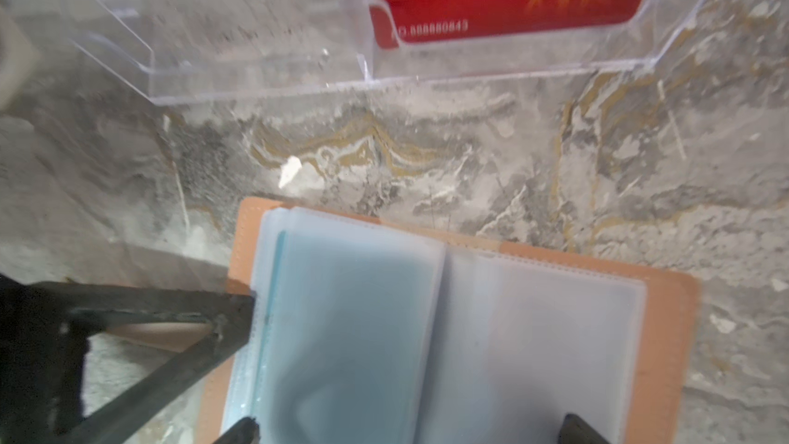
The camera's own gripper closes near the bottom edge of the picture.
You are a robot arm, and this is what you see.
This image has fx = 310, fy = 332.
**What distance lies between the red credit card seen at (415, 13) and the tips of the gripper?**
roughly 12.8 cm

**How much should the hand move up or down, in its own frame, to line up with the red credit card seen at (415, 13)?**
up by 11.0 cm

